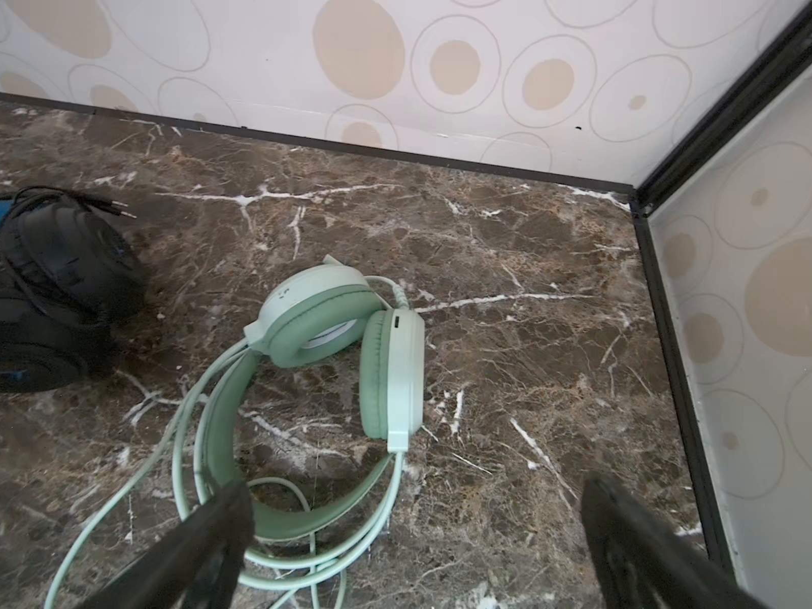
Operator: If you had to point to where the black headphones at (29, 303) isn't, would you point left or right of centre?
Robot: right
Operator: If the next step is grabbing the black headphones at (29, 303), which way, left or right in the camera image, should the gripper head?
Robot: left
